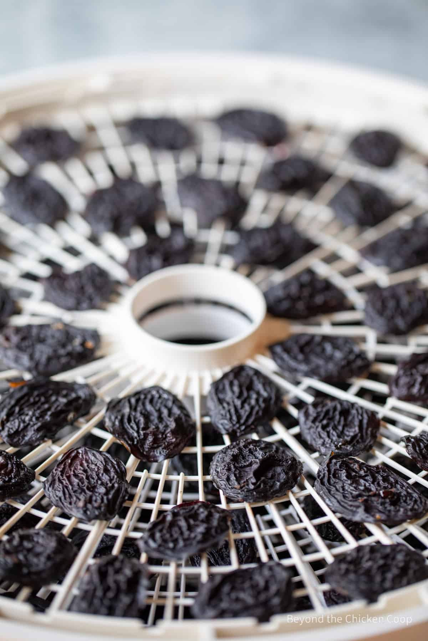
Q1. Estimate the physical length of the dark purple prune near <246, 593> from the picture.
A1. It's about 3.7 centimeters long.

